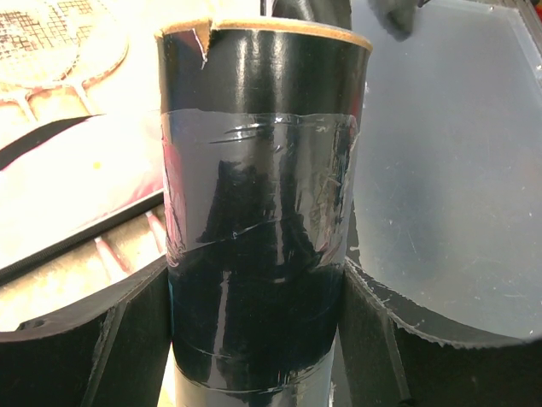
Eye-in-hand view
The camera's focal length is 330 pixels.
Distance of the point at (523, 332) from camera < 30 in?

yes

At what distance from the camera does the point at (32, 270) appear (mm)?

322

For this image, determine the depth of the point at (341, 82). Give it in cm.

8.7

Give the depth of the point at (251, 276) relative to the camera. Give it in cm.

9.3

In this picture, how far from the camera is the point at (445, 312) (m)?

0.372

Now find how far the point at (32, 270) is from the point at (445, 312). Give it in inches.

17.2

